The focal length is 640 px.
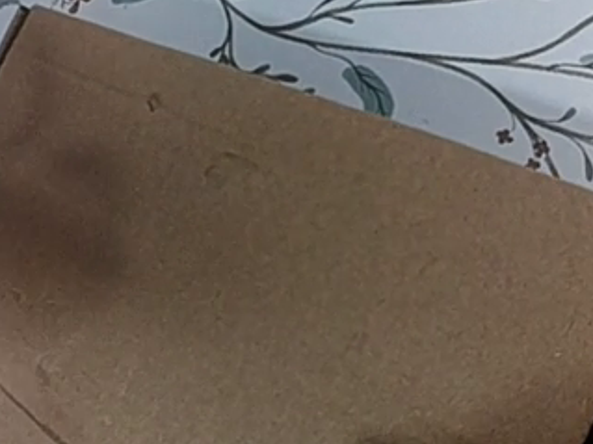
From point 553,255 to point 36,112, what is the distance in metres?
0.130

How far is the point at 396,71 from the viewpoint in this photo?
166mm

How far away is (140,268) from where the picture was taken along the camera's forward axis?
129 millimetres

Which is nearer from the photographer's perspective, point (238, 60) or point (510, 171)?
point (510, 171)

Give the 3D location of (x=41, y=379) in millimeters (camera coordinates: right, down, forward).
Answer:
(-58, 37, 135)

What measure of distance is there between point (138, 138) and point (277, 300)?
5.1 cm

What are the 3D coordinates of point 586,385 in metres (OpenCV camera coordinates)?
(0.042, 0.025, 0.084)

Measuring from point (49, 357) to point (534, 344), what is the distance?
103 mm

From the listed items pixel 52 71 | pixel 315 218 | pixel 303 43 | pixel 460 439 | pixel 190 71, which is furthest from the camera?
pixel 303 43

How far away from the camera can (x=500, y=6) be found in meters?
0.155

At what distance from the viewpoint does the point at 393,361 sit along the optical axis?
0.100 m

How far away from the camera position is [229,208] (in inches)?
4.78

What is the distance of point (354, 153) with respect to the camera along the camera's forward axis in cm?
11.2

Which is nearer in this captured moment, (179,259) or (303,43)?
(179,259)

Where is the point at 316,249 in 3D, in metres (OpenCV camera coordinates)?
(0.004, 0.005, 0.111)

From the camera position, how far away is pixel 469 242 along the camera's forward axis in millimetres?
98

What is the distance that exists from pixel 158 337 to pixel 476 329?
6.2 centimetres

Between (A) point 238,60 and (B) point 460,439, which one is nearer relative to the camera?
(B) point 460,439

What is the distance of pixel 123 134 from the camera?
13.9 centimetres

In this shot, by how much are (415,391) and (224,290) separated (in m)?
0.041

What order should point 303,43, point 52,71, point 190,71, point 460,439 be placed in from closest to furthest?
point 460,439
point 190,71
point 52,71
point 303,43

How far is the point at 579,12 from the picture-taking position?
0.145 meters
